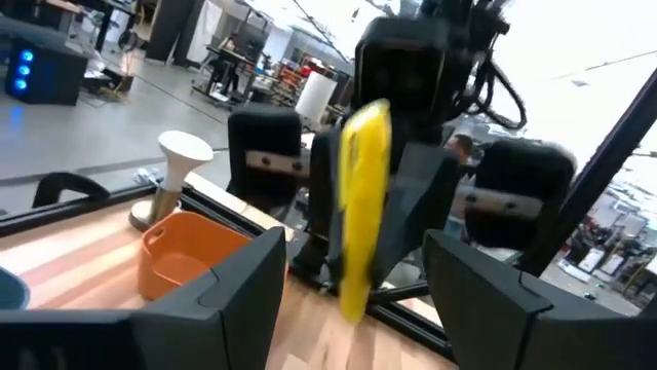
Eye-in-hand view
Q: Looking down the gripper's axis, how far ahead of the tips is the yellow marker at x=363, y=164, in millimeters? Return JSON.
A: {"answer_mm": 9}
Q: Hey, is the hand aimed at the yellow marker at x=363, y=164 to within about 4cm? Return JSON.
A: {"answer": true}
